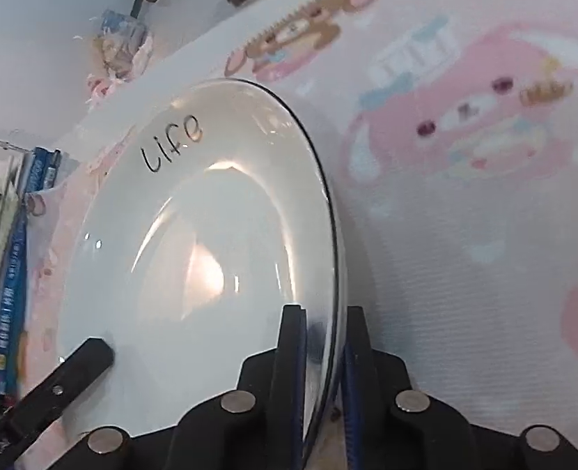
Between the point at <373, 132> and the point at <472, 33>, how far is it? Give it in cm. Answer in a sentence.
Going straight from the point at <472, 33> to the point at <373, 132> covers 5.2 cm.

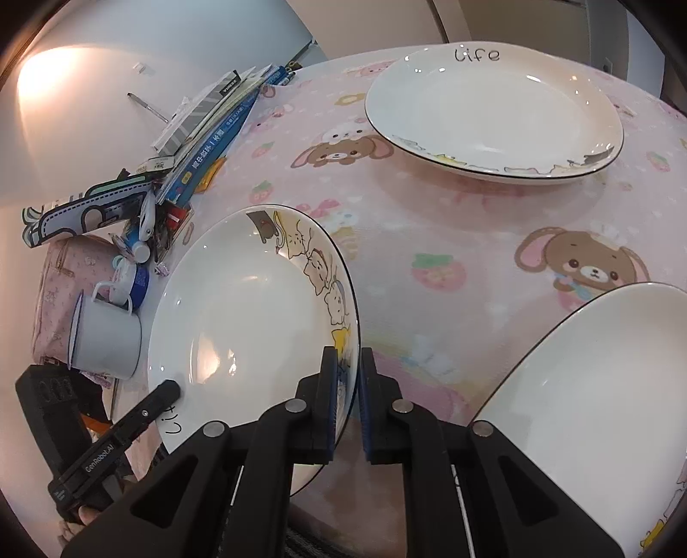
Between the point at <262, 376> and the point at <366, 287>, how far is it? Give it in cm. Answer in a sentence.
Going straight from the point at <366, 287> to the point at <262, 376> covers 8.8 cm.

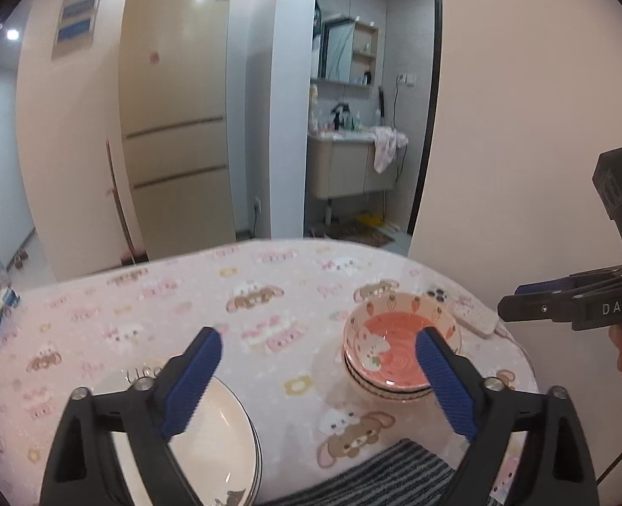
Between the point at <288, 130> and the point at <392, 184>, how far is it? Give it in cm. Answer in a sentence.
Going straight from the point at <392, 184> to the point at <288, 130> covers 98.6 cm.

